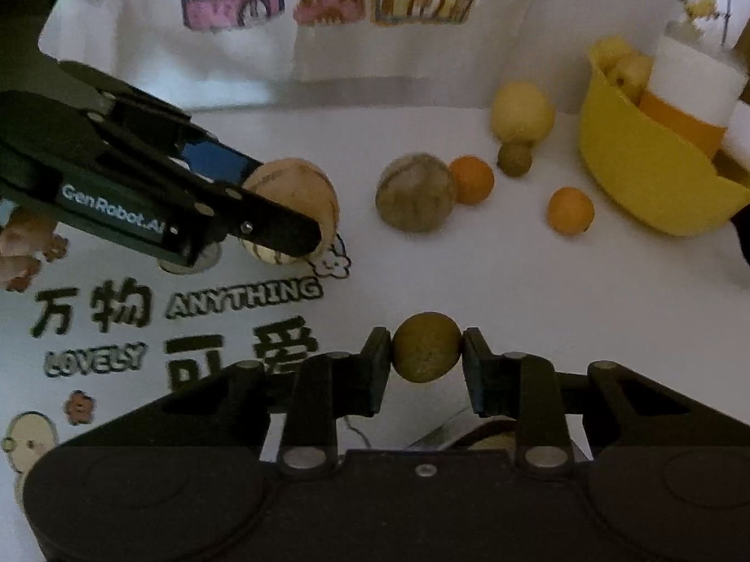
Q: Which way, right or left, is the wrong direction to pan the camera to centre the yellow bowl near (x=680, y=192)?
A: Left
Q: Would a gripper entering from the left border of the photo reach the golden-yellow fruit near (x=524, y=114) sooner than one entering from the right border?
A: No
